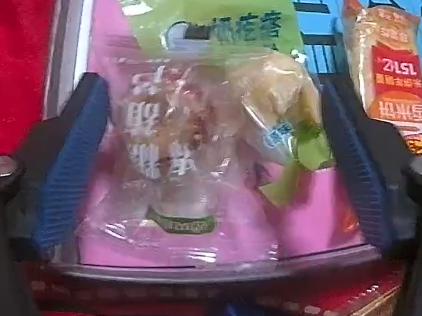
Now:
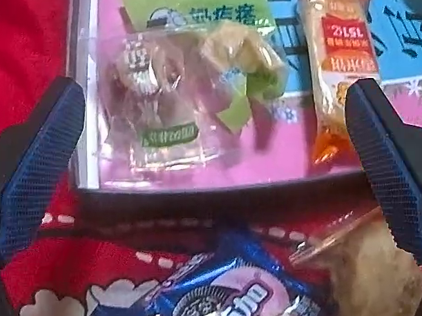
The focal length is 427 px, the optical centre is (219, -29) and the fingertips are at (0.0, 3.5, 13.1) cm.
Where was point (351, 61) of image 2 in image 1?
[401, 106]
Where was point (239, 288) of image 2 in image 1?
out of view
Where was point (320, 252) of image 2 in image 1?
out of view
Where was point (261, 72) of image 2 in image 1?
[304, 124]
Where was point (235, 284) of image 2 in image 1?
out of view
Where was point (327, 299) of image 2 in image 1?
out of view
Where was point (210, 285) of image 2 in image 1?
out of view
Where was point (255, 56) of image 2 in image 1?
[304, 106]
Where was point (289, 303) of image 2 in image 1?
out of view
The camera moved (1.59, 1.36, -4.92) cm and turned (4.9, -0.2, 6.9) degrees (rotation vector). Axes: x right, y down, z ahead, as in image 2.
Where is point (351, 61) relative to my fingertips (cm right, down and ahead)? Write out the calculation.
Same point in image 1: (401, 106)
Lens distortion: too large to triangulate
Depth by eye ≈ 19.7 cm
Right of the camera ≈ 6.4 cm
Down from the camera ≈ 4.4 cm
From the fingertips = (right, down, depth) - fingertips = (6.4, 4.4, 19.7) - (0.0, 3.5, 13.1) = (6.4, 0.9, 6.6) cm
Would closing now pinch that exact spot? no
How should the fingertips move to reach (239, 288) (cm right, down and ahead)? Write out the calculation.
Same point in image 1: out of view, so can't triangulate
Depth by eye ≈ 12.2 cm
Right of the camera ≈ 0.7 cm
Down from the camera ≈ 11.3 cm
From the fingertips = (right, down, depth) - fingertips = (0.7, 11.3, 12.2) - (0.0, 3.5, 13.1) = (0.7, 7.8, -0.9) cm
Would closing now pinch that exact spot? no
